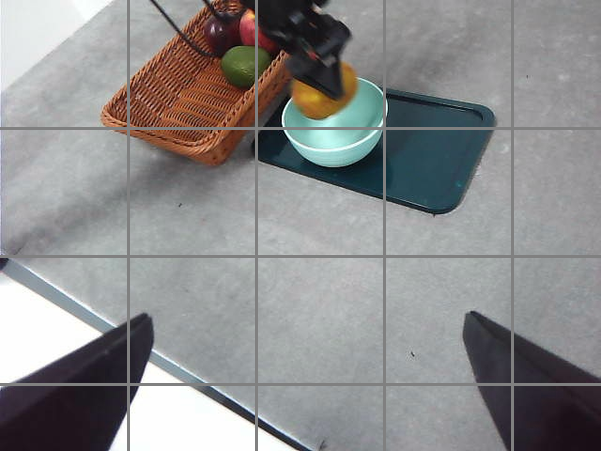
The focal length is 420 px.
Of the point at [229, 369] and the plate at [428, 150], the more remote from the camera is the plate at [428, 150].
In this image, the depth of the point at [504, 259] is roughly 15.9 in.
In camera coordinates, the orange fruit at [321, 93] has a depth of 17.2 in.
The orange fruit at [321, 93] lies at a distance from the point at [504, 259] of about 9.6 in.
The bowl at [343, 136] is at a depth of 20.3 in.
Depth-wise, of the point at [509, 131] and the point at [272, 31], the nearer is the point at [272, 31].
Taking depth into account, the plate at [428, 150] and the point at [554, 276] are 7.5 in apart.
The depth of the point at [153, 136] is 19.8 in.
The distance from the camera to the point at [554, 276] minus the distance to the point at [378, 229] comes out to -2.5 in.
